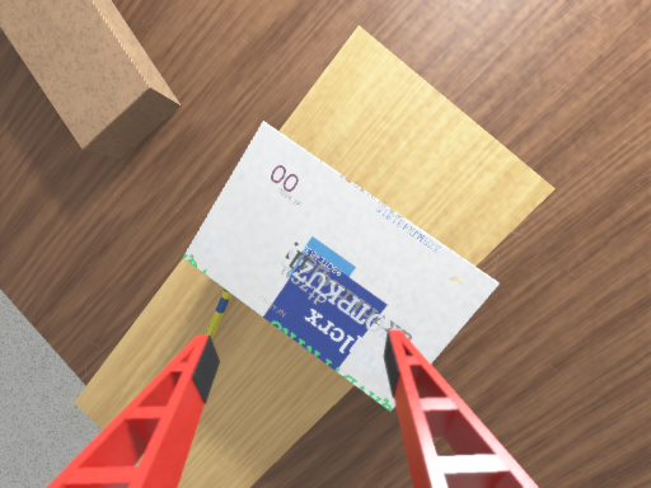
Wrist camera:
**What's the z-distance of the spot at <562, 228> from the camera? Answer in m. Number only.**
0.253

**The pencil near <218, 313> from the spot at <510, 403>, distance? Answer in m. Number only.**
0.321

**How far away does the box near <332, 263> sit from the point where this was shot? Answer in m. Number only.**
0.208

